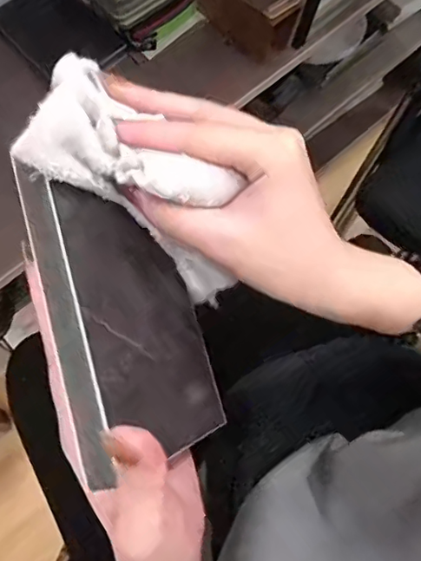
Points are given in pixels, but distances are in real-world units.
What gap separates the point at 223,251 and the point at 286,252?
0.03m

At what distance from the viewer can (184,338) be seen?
0.30m

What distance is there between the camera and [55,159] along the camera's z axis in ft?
0.71

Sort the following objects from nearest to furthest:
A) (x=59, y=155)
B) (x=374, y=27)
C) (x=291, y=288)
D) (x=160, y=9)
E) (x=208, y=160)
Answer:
(x=59, y=155), (x=208, y=160), (x=291, y=288), (x=160, y=9), (x=374, y=27)

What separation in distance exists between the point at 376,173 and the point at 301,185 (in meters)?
0.50

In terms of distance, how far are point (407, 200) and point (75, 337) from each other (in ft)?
1.96

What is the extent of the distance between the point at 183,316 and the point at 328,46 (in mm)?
698

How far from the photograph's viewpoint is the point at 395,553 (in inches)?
10.11

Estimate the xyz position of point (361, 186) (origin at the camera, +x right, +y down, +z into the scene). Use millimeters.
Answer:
(198, -127, 720)

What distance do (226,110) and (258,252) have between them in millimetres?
71

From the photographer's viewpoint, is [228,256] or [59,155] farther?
[228,256]

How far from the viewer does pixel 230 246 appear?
25.4 cm

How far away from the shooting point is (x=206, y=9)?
2.113 ft

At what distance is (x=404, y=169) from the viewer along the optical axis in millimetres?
696

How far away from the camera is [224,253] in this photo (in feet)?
0.84

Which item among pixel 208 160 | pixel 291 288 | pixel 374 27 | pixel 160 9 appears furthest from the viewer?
pixel 374 27

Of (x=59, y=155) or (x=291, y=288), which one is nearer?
(x=59, y=155)

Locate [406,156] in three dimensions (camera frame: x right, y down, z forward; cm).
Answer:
(24.5, -15.9, 68.7)

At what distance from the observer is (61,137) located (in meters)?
0.21

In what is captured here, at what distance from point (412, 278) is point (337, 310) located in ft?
0.15

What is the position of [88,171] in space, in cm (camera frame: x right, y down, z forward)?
(-5.5, -4.9, 23.3)

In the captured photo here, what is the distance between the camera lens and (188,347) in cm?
30.1
